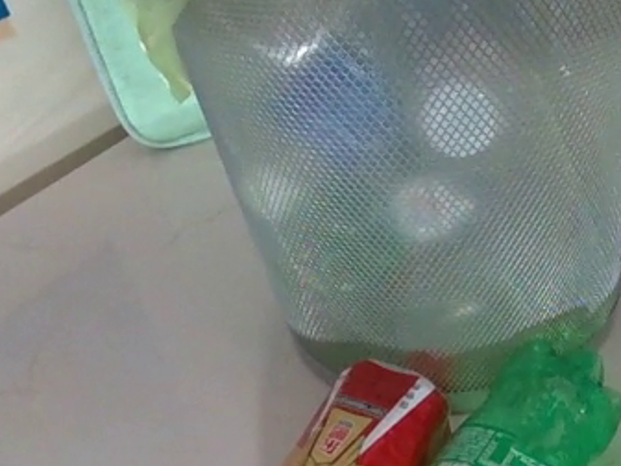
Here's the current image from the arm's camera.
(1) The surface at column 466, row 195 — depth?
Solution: 0.297 m
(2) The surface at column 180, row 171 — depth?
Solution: 0.681 m
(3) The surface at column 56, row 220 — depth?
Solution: 0.649 m
